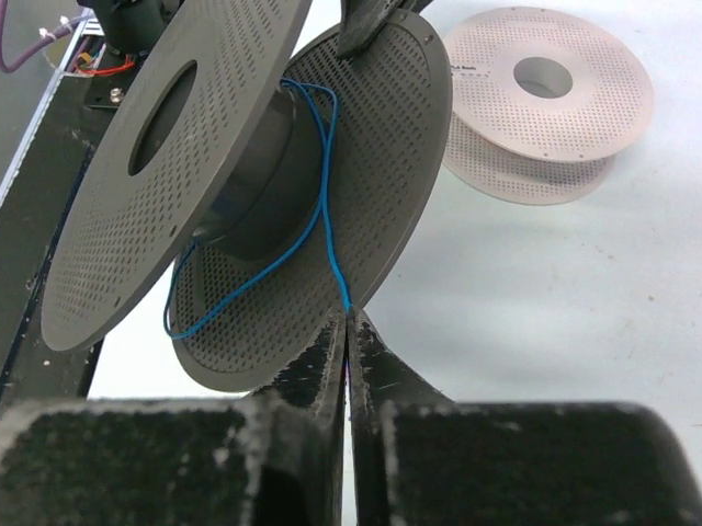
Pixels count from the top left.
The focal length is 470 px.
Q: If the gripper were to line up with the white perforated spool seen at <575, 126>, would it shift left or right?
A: right
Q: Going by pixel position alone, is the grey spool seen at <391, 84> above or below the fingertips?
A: above
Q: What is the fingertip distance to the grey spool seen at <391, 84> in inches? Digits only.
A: 4.0
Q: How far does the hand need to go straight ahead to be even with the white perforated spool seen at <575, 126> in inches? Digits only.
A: 10.5
